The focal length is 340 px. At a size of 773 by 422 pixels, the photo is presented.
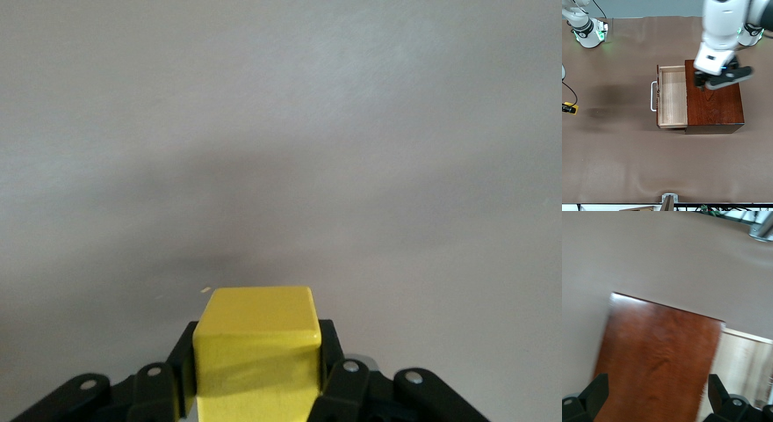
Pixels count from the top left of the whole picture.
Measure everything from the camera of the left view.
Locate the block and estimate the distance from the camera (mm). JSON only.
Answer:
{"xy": [256, 347], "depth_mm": 131}

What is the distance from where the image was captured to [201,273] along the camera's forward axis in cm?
31.6

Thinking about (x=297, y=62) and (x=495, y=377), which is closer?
(x=297, y=62)

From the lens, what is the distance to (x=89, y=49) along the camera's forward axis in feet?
0.86

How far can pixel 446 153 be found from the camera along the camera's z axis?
0.29m

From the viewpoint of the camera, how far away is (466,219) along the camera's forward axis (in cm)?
30.4

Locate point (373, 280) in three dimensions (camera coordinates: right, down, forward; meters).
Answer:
(0.085, 0.065, 0.320)

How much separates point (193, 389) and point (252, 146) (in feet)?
0.65

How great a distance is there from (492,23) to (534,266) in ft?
0.72

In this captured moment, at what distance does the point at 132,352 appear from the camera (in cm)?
33.9

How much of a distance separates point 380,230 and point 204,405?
0.22m

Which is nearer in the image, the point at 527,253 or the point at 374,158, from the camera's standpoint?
the point at 374,158

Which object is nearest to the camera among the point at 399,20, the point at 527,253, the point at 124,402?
the point at 124,402

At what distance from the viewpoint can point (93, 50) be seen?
10.35 inches

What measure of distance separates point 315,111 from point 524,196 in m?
0.20

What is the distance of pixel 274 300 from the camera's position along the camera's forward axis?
0.16 metres

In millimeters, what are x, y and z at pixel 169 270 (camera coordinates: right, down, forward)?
(-106, 54, 315)

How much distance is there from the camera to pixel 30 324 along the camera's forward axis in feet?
1.08
